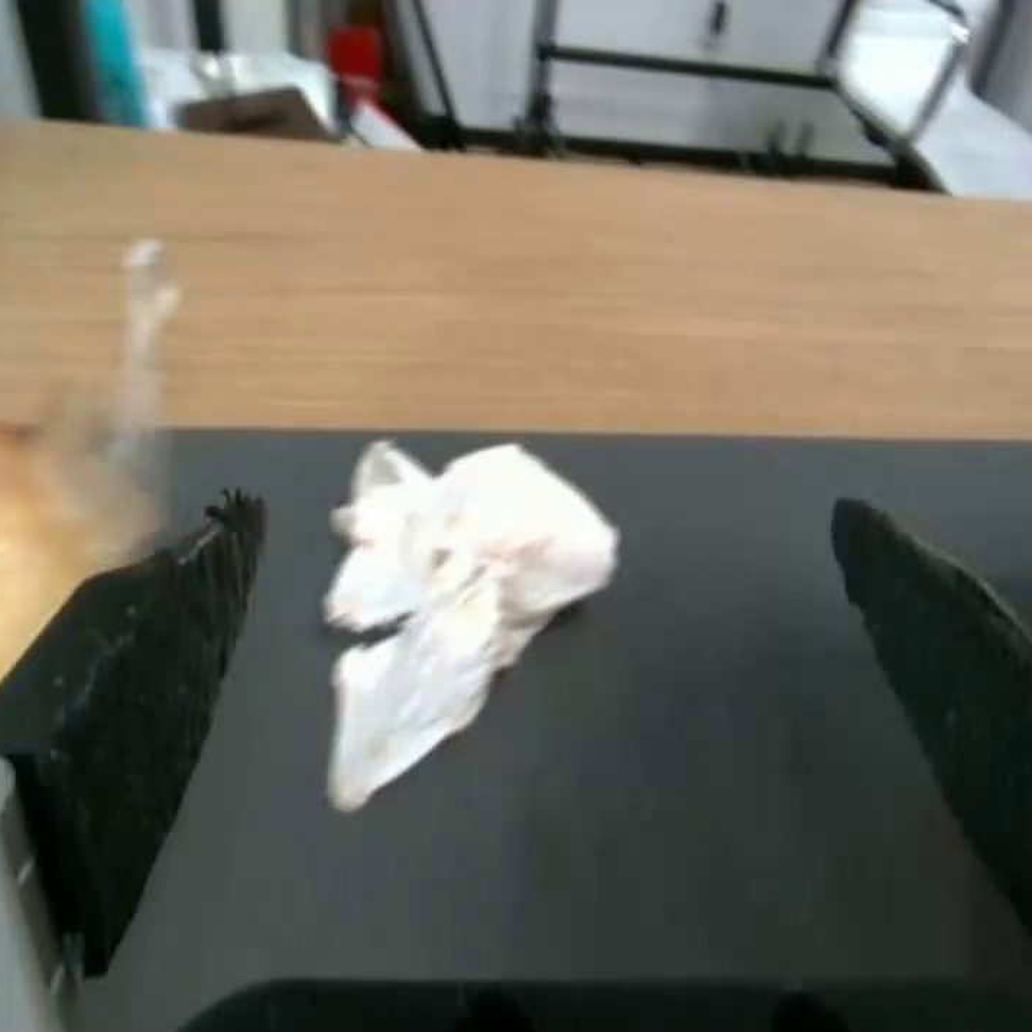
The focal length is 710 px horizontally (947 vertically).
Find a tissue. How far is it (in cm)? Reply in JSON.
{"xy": [458, 577], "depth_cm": 21.7}
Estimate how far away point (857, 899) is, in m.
0.193
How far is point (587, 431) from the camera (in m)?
0.306
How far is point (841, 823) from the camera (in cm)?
20.6
